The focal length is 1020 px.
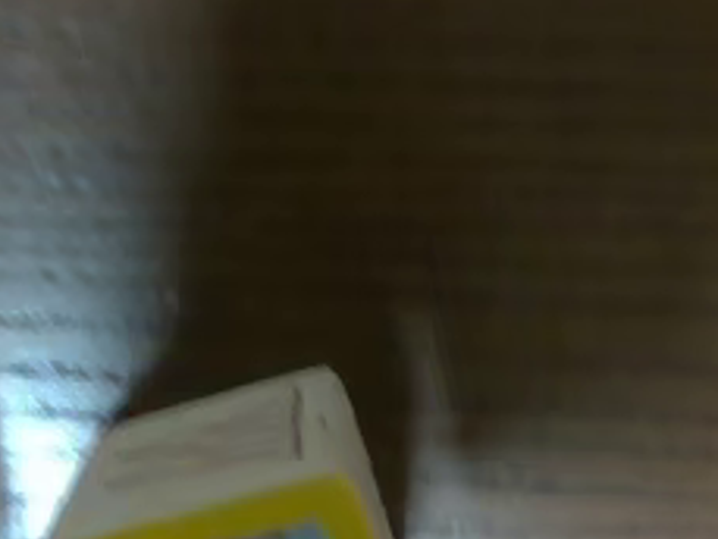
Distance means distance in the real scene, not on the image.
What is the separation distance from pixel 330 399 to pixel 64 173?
38 mm

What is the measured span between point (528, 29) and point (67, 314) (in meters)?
0.06

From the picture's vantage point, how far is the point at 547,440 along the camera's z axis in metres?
0.12

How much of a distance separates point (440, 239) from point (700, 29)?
0.110 feet

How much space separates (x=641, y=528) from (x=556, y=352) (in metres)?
0.02

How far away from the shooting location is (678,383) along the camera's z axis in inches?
4.68

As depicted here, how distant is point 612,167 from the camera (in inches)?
4.49

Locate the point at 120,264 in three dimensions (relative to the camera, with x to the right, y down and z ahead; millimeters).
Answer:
(-27, -1, 112)

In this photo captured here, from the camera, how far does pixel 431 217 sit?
11.4 centimetres

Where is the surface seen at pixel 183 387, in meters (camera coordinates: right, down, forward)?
(-0.020, 0.014, 0.115)

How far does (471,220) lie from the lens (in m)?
0.11

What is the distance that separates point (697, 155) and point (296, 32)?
4.4 centimetres

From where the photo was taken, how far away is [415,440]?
0.12 meters

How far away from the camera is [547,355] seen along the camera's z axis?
0.12 m

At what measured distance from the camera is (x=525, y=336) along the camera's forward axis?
11.7cm

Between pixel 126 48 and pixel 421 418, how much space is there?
0.171 ft

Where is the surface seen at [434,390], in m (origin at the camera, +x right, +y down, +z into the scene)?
(0.008, 0.014, 0.117)

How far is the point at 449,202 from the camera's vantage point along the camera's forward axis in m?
0.11
